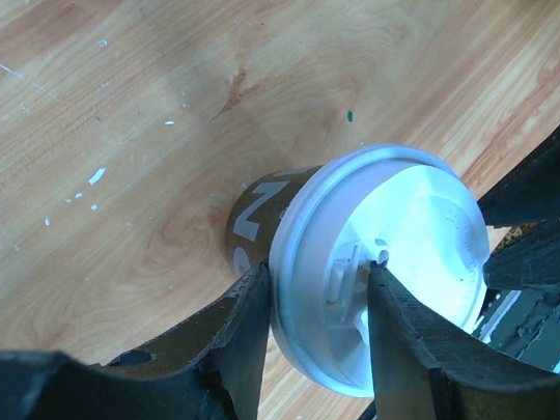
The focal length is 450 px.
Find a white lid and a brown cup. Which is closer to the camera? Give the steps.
White lid: at (384, 205), depth ~ 14.0 cm
Brown cup: at (264, 200), depth ~ 19.8 cm
Compare the depths: 14.0 < 19.8
Closer to the camera: white lid
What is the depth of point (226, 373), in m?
0.07
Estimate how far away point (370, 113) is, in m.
0.26
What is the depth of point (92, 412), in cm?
3.7
